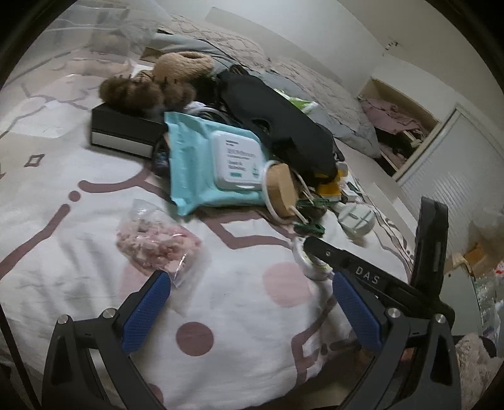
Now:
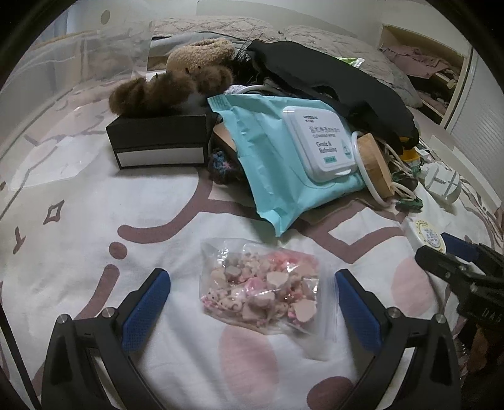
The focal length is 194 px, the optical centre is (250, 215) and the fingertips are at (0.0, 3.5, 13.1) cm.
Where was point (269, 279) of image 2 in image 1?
[159, 236]
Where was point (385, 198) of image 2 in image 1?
[283, 217]
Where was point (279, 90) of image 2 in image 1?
[226, 115]
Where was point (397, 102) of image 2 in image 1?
[326, 144]
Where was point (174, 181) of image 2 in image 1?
[126, 163]
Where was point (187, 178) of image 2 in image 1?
[135, 164]
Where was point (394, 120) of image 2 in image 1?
[316, 158]
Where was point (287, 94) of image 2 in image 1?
[229, 120]
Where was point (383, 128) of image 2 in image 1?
[301, 162]
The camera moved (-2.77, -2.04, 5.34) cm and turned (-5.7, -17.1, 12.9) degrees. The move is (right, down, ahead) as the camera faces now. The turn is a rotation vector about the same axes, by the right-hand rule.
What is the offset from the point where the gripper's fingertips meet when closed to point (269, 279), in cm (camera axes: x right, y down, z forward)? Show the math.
Same point in image 1: (159, 236)
Lens distortion: small
Corrected for the turn = (159, 236) rotated by (5.7, 17.1, -12.9) degrees = (227, 228)
Parallax in y = 228 − 279 = -51 px
Pixels from centre = 228 − 215 = 13 px
Depth = (focal length × move down − pixels from centre × move ahead) ÷ parallax = (194 × (-2.04) − 13 × 5.34) ÷ (-51) = (-395.76 − 69.42) ÷ (-51) = -465.18 ÷ (-51) = 9.1 cm
Right of the camera = (x − centre x) × depth ÷ focal length = (269 − 250) × 9.1 ÷ 194 = 0.9 cm
Down from the camera = (y − centre y) × depth ÷ focal length = (279 − 215) × 9.1 ÷ 194 = 3.0 cm
Offset = (right, down, depth) − fingertips = (0.9, 3.0, 9.1) − (0.0, 3.5, 13.1) = (0.9, -0.5, -4.0) cm
Between the fingers? maybe
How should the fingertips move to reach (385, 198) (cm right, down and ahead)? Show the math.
Same point in image 1: (283, 217)
Lens distortion: too large to triangulate
Estimated depth ≈ 14.9 cm
Right of the camera ≈ 12.7 cm
Down from the camera ≈ -1.6 cm
Offset = (right, down, depth) − fingertips = (12.7, -1.6, 14.9) − (0.0, 3.5, 13.1) = (12.7, -5.1, 1.8) cm
Between the fingers? no
